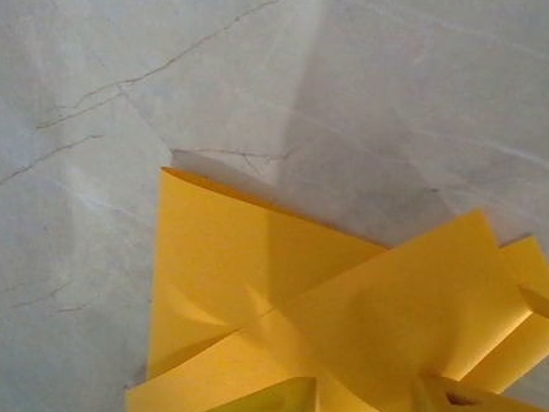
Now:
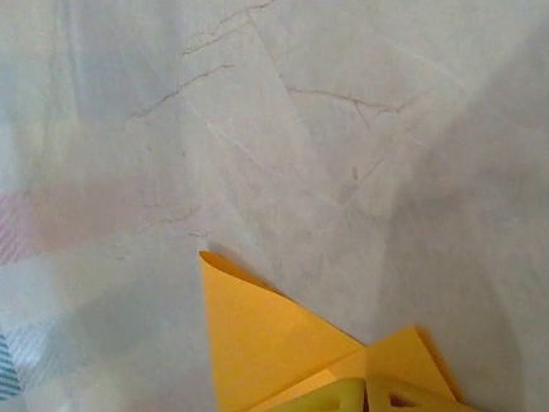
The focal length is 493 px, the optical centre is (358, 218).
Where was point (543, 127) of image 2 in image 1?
[403, 156]
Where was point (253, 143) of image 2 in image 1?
[136, 205]
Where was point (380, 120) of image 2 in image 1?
[270, 167]
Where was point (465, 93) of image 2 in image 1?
[340, 138]
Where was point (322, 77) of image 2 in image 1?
[207, 137]
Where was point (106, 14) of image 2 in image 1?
out of view
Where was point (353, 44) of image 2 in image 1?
[236, 108]
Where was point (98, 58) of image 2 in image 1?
out of view
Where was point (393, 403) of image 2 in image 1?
on the gripper
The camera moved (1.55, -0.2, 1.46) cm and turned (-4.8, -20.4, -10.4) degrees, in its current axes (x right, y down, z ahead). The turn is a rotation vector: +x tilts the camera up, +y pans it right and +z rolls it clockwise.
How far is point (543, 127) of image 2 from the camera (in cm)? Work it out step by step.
Match in image 1: (403, 156)
Lens distortion: small
Corrected for the turn = (403, 156) rotated by (4.8, 20.4, 10.4) degrees = (612, 132)
Shift in x = 612 - 543 = 69 px
Pixels from centre = 612 - 358 = 254 px
Depth = (focal length × move right - pixels from centre × move ahead) / shift = (493 × 1.55 - 254 × 1.46) / 69 = (764.15 - 370.84) / 69 = 393.31 / 69 = 5.7 cm
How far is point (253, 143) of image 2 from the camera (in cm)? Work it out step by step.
Match in image 1: (136, 205)
Lens distortion: small
Corrected for the turn = (136, 205) rotated by (4.8, 20.4, 10.4) degrees = (332, 144)
Shift in x = 332 - 253 = 79 px
Pixels from centre = 332 - 358 = -26 px
Depth = (focal length × move right - pixels from centre × move ahead) / shift = (493 × 1.55 - (-26) × 1.46) / 79 = (764.15 - (-37.96)) / 79 = 802.11 / 79 = 10.2 cm
